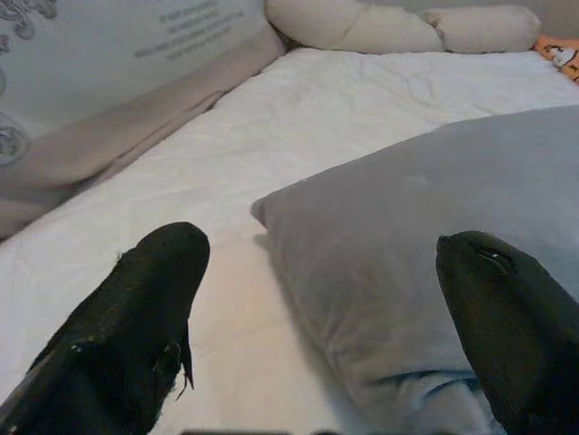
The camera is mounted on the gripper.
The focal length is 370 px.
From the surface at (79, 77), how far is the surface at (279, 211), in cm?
39.3 centimetres.

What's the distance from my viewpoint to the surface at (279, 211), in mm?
300 millimetres.

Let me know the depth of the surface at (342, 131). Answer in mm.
606 millimetres.

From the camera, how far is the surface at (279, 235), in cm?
29.0 centimetres.

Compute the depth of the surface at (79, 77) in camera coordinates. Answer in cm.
50.2 centimetres.

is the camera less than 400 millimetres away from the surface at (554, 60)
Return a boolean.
False

